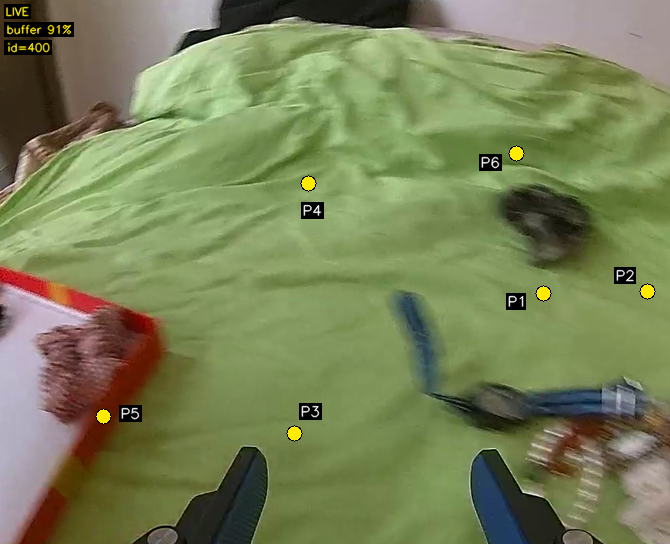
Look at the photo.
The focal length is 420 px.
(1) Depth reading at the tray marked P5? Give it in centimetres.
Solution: 22.4 cm
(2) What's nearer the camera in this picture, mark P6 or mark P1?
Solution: Mark P1
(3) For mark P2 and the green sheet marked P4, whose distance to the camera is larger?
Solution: The green sheet marked P4
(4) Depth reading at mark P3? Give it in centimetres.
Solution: 23.9 cm
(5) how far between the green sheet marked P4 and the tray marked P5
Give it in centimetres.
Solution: 35.2 cm
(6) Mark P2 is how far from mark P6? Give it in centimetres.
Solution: 21.4 cm
